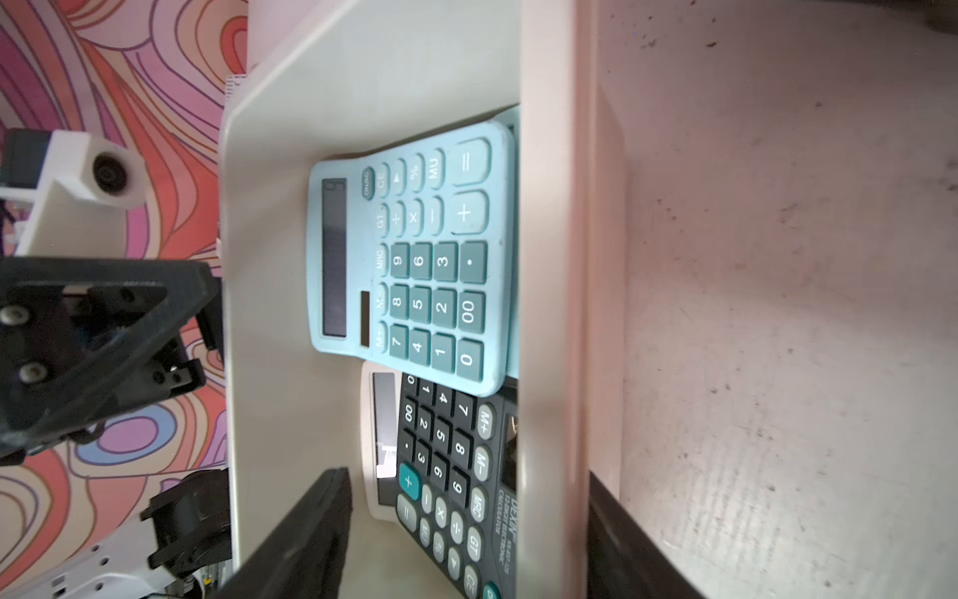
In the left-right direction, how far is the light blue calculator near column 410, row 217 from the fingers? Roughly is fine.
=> Looks like 1 inch to the left.
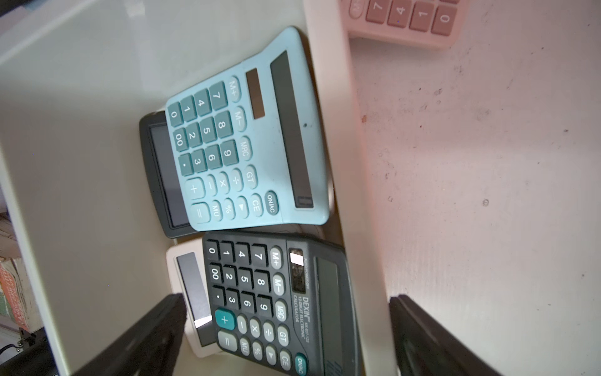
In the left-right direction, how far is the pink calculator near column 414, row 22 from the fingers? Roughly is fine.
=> Looks like 4 inches to the right.
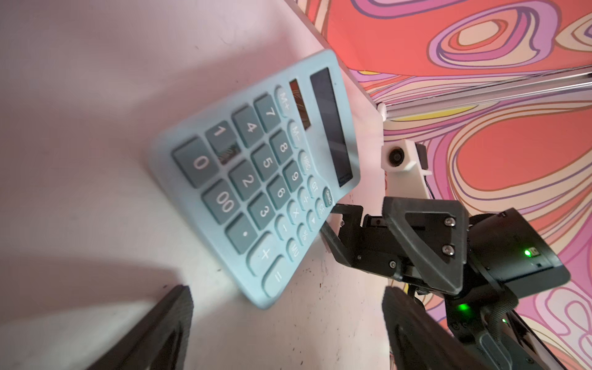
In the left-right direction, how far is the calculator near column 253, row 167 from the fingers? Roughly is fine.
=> Looks like 1 inch to the left.
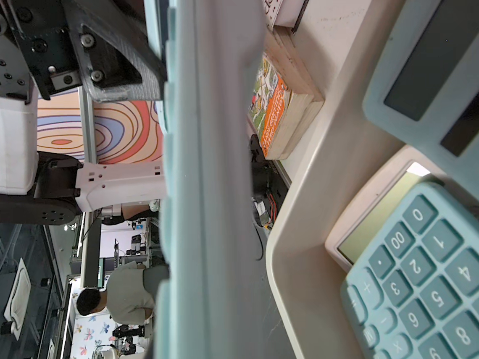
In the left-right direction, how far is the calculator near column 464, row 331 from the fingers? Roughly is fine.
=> Looks like 4 inches to the right.
